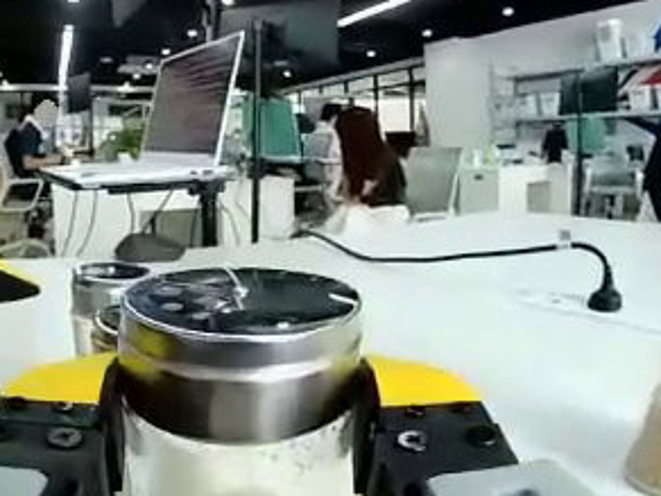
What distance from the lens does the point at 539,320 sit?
0.409m

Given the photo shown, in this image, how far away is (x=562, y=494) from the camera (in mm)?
64

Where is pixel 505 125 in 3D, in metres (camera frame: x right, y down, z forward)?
(2.125, -1.337, 5.296)

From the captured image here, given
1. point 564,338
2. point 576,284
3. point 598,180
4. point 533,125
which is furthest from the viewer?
point 533,125

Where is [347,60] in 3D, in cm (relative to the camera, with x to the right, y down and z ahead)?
(25.5, -228.5, 557.0)

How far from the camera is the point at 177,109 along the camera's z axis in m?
0.883

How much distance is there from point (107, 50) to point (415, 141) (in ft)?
13.422

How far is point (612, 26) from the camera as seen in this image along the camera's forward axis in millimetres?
4048

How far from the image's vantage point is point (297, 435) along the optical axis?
0.094 m

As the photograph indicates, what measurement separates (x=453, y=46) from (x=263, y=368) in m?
6.047

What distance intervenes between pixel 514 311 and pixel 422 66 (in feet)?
18.812

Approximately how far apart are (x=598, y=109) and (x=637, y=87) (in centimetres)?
161.3

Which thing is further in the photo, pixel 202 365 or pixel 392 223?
pixel 392 223

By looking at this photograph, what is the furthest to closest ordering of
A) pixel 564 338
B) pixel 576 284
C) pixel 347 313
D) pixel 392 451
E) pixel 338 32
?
1. pixel 338 32
2. pixel 576 284
3. pixel 564 338
4. pixel 347 313
5. pixel 392 451

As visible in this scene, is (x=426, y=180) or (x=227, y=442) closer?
(x=227, y=442)

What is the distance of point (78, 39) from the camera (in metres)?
5.197

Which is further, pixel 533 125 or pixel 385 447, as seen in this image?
pixel 533 125

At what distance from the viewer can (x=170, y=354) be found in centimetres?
8.8

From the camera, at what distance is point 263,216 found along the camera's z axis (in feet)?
7.409

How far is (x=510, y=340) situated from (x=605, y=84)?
353.5 centimetres

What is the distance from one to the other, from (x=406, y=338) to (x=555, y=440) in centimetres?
17.7

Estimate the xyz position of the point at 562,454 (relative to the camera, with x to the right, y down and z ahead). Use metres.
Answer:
(0.124, 0.113, 0.214)

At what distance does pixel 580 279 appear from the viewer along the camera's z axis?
0.525m
